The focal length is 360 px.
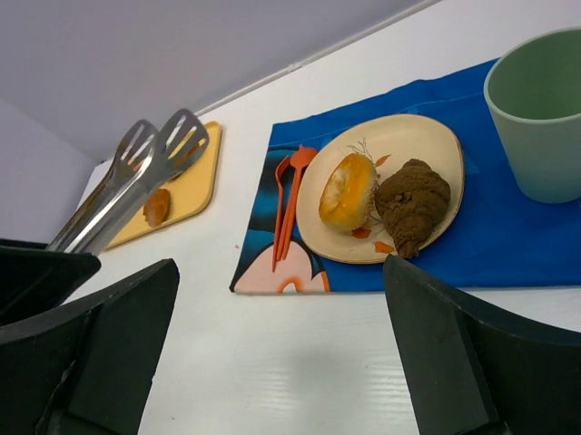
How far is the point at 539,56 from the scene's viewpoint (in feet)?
0.898

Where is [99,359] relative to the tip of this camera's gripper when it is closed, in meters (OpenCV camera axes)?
(-0.044, 0.017, -0.058)

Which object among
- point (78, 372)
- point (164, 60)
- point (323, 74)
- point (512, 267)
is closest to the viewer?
point (78, 372)

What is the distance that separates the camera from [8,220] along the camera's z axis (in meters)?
0.774

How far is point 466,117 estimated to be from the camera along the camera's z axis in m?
0.411

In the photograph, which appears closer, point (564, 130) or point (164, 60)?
point (564, 130)

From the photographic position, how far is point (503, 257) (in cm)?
31.7

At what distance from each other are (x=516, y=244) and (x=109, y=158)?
983 millimetres

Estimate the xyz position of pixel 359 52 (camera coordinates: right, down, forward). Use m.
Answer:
(0.110, -0.278, 0.590)

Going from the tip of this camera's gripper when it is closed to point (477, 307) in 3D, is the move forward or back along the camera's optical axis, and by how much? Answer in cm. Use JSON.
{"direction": "back", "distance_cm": 6.1}

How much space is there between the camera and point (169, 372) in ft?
1.520

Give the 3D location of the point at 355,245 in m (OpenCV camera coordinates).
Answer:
(0.069, 0.027, 0.394)

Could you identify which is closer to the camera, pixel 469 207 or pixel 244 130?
pixel 469 207

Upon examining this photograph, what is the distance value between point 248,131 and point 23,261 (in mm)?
462

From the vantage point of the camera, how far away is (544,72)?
0.283 meters

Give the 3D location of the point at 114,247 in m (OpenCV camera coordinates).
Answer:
(-0.344, 0.054, 0.691)

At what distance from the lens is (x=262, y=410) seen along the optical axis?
37.1 cm

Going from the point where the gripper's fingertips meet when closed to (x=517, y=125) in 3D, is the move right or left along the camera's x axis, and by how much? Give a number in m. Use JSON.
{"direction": "right", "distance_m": 0.165}

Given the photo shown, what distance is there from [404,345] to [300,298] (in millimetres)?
297

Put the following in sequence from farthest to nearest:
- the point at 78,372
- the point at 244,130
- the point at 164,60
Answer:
1. the point at 164,60
2. the point at 244,130
3. the point at 78,372

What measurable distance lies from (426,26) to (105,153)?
834mm

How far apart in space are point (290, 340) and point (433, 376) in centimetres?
31.5

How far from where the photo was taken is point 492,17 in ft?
1.551

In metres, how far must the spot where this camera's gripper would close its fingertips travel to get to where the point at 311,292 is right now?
0.263

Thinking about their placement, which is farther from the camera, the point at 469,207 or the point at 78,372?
the point at 469,207

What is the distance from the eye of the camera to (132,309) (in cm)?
10.9

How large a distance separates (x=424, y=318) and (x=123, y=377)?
0.088 metres
